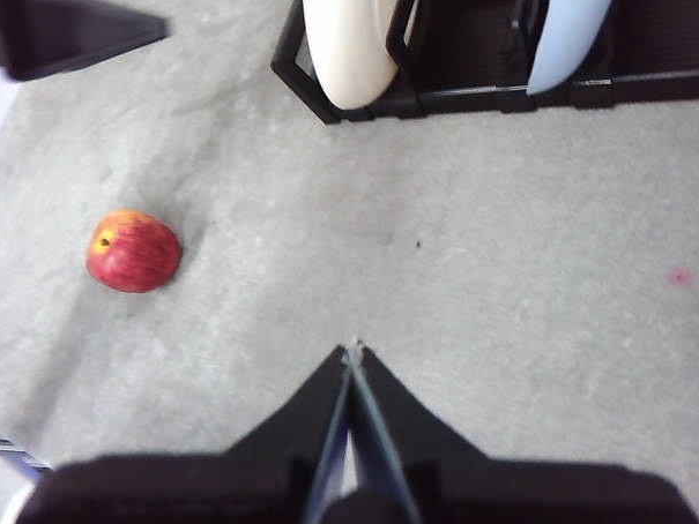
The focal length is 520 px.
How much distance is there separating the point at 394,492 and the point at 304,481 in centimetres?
1.9

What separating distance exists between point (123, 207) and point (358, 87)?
0.344m

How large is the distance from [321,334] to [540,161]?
19.6 cm

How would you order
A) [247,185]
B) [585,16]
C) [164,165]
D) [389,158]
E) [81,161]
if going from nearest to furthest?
[585,16], [389,158], [247,185], [164,165], [81,161]

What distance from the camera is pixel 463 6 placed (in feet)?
1.373

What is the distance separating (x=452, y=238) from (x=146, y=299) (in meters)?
0.306

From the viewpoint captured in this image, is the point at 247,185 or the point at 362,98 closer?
the point at 362,98

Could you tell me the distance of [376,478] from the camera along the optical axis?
0.312 ft

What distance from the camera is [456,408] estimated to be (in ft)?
1.045

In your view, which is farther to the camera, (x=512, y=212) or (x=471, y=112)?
(x=471, y=112)

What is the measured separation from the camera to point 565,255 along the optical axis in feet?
1.039

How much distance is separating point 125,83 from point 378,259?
48.1 cm

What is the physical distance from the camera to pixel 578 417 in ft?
0.932

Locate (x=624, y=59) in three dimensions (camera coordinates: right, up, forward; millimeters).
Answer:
(177, 130, 332)

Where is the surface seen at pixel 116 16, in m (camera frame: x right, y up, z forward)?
(-0.107, 0.113, 0.241)

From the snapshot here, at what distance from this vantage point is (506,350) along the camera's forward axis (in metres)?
0.316

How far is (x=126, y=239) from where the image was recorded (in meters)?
0.450

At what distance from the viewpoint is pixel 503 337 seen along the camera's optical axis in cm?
31.9

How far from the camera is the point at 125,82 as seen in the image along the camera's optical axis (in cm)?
67.6

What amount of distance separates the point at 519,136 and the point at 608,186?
0.235ft

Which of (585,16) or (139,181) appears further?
(139,181)

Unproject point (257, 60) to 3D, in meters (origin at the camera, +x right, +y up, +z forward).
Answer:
(-0.097, 0.212, 0.549)

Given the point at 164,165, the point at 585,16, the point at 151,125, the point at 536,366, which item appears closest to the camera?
the point at 585,16
